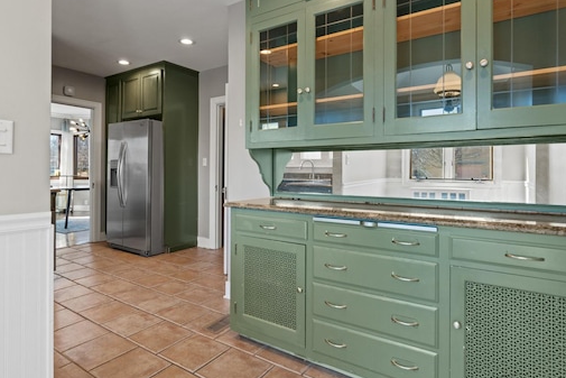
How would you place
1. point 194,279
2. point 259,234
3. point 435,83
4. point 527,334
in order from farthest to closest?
point 194,279, point 259,234, point 435,83, point 527,334

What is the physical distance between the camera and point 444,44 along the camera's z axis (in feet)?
5.97

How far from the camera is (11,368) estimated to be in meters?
1.30

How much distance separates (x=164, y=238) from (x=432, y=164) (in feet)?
12.3

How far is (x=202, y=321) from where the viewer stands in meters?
2.60

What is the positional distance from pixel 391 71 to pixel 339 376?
5.74ft

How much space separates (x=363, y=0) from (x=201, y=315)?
253 cm

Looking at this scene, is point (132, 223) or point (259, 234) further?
point (132, 223)

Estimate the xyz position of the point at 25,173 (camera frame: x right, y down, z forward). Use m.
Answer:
(-1.04, -0.06, 1.29)

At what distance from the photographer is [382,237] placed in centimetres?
174

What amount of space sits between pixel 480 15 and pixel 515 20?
0.52 ft

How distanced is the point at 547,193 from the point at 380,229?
91 centimetres

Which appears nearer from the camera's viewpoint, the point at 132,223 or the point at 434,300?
the point at 434,300

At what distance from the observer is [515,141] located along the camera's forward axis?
6.22 feet

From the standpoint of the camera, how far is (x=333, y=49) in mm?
2122

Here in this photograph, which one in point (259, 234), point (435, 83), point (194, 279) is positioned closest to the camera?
point (435, 83)

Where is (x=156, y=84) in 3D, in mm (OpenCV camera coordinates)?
(-1822, -1496, 4621)

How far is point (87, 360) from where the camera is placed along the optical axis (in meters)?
2.02

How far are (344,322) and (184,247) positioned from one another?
3557mm

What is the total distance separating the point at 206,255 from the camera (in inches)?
181

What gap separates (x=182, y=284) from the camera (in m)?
3.41

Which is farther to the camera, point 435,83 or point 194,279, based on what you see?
point 194,279

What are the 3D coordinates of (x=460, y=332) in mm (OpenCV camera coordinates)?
(794, 645, 1591)
